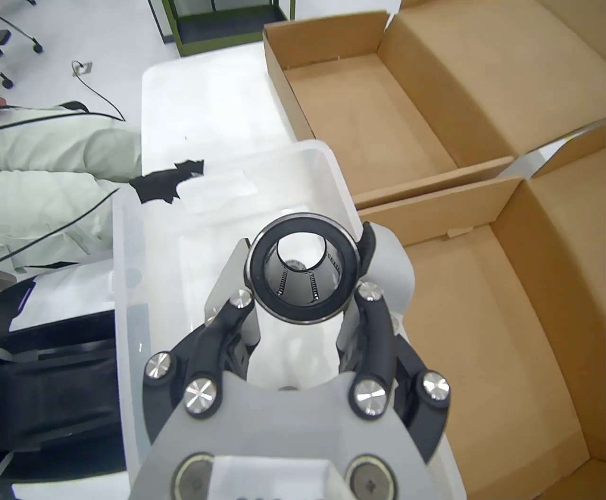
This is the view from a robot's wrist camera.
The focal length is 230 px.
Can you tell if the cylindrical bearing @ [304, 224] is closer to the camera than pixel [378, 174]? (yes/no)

Yes

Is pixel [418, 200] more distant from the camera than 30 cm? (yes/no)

No

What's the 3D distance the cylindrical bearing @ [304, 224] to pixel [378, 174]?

23.7 cm

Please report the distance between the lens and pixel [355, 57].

38.4 cm

